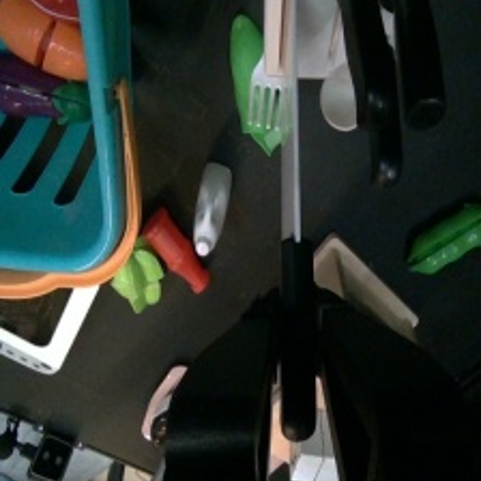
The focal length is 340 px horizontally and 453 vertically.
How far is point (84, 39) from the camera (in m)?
0.150
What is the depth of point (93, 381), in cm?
46.5
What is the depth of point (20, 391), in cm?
47.5
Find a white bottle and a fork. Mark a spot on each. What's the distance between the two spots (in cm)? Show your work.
White bottle: pixel (215, 190), depth ≈ 29.4 cm
Fork: pixel (269, 97), depth ≈ 27.4 cm
Offset in the image plane ≈ 7.1 cm
Depth offset = 29.4 − 27.4 = 2.0 cm
Distance = √(offset in the image plane² + depth offset²) = √(7.1² + 2.0²) = 7.4 cm
